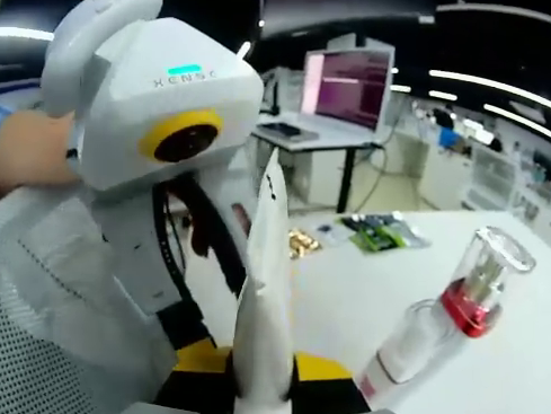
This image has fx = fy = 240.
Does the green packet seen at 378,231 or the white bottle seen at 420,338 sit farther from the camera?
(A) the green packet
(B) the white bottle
A
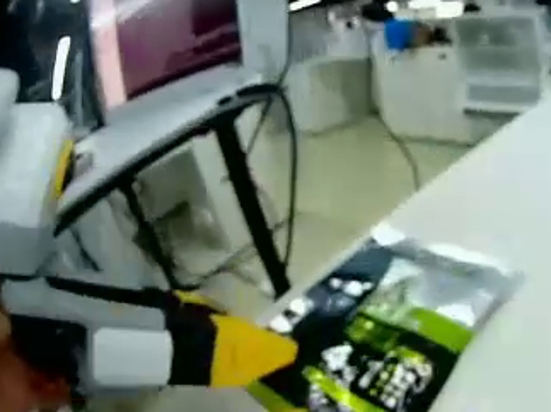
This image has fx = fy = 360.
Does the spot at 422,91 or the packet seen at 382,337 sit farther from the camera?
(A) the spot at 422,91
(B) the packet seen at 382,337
A
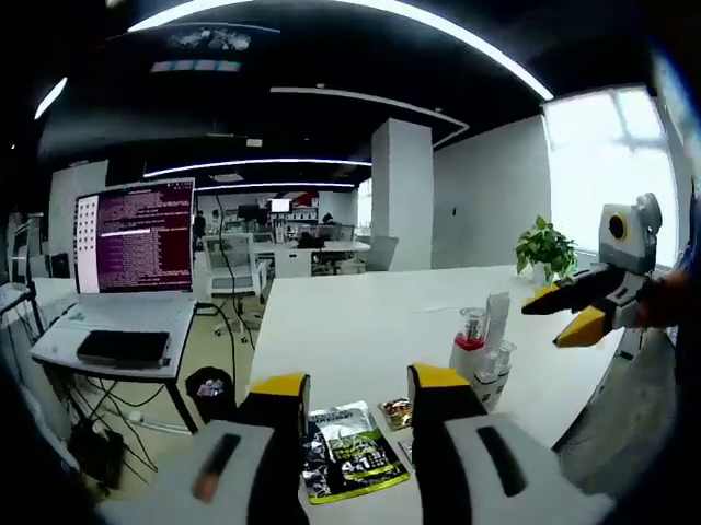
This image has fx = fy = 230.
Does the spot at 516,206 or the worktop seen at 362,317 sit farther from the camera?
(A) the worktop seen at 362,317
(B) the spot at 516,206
B
